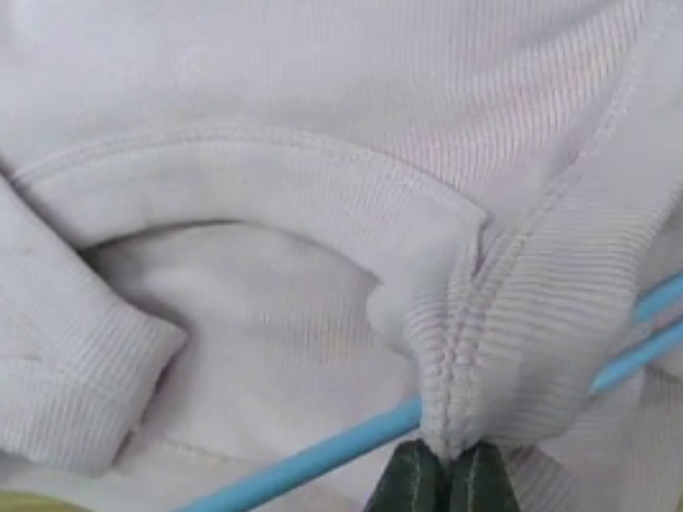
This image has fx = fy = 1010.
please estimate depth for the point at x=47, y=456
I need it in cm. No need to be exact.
About 26 cm.

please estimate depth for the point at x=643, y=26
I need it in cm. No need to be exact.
About 19 cm.

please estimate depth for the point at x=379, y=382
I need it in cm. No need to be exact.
About 24 cm.

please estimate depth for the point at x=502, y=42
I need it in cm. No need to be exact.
About 21 cm.

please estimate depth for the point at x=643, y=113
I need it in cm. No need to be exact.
About 18 cm.

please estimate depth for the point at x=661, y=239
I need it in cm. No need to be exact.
About 18 cm.

